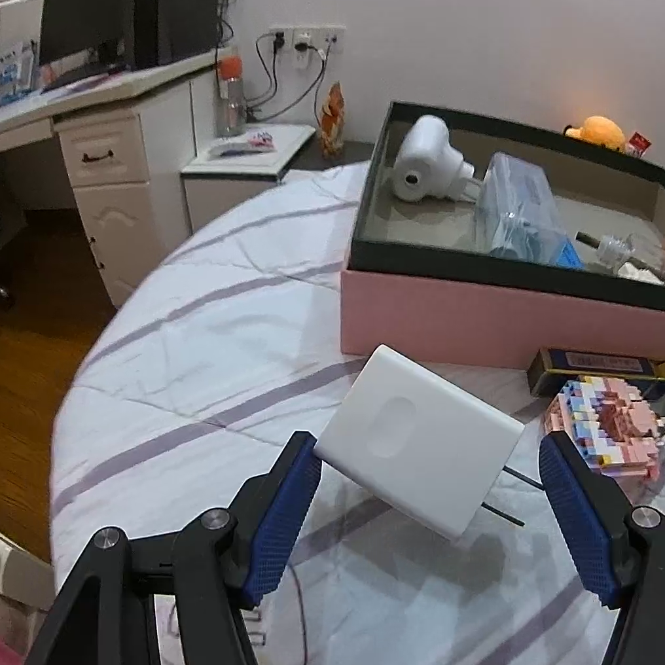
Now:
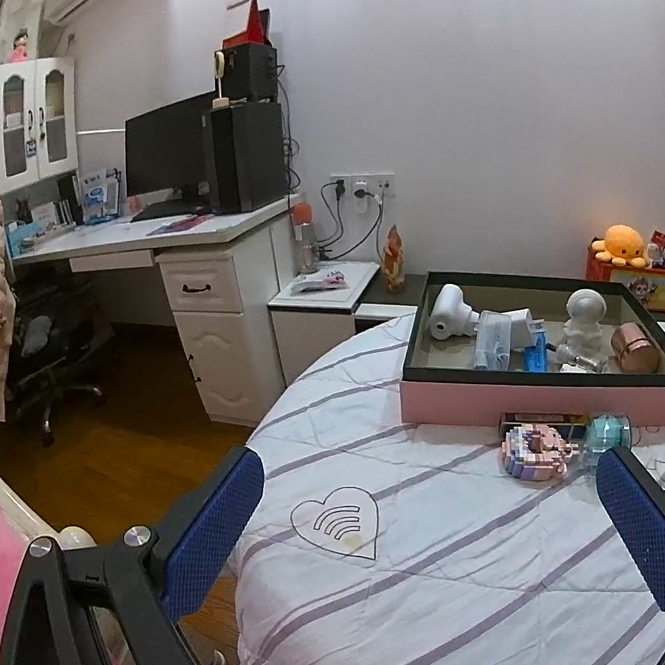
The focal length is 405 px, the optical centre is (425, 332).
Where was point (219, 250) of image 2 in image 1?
[125, 108]
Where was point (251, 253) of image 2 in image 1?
[165, 112]
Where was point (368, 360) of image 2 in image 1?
[284, 230]
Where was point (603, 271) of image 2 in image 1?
hidden
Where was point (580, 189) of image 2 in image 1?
[561, 71]
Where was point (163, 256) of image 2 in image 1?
[64, 123]
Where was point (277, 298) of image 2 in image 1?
[192, 164]
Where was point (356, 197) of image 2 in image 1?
[296, 51]
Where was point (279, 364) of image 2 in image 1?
hidden
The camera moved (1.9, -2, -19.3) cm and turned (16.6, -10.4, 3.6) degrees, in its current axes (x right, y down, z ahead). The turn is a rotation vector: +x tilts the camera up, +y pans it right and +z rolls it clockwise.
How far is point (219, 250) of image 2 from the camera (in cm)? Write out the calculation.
Same point in image 1: (125, 108)
Lens distortion: too large to triangulate
Depth by eye ≈ 103.0 cm
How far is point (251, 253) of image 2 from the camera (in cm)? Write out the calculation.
Same point in image 1: (165, 112)
Lens distortion: too large to triangulate
Depth by eye ≈ 114.8 cm
